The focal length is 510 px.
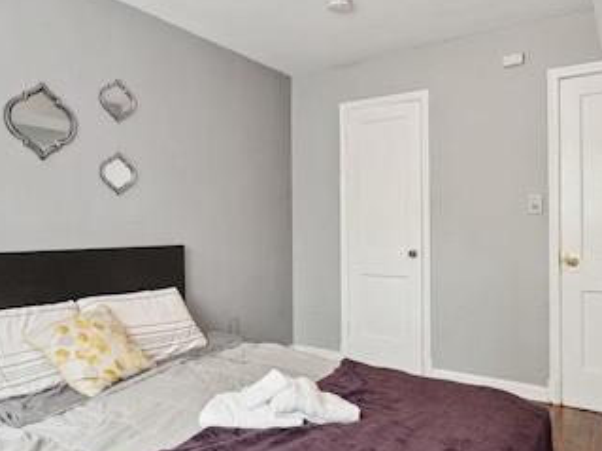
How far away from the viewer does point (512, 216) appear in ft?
11.3

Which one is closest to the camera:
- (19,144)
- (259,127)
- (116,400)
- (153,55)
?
(116,400)

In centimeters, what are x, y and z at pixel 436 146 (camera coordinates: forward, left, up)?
(373, -99, 57)

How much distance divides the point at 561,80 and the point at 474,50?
2.03 ft

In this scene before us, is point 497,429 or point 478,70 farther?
point 478,70

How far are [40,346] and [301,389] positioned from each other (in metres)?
1.22

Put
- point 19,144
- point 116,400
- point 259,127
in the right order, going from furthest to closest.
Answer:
point 259,127 > point 19,144 > point 116,400

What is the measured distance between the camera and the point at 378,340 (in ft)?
13.1

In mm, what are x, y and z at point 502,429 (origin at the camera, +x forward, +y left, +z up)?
(1738, -695, -704)

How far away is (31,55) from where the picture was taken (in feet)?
8.49

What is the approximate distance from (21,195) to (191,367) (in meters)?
1.22

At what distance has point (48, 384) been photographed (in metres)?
2.15

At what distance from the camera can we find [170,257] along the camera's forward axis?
3272 mm

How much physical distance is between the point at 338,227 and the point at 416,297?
85cm

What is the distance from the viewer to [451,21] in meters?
3.35

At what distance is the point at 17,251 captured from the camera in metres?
2.49

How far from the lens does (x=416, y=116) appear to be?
3816mm

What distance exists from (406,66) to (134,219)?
7.48 feet

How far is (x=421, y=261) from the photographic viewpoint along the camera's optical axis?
3.79 metres

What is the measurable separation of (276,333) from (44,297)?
2.10 m

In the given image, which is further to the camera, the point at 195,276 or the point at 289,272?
the point at 289,272

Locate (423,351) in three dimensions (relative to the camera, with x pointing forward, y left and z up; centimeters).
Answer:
(378, -92, -95)

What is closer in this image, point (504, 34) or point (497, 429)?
point (497, 429)
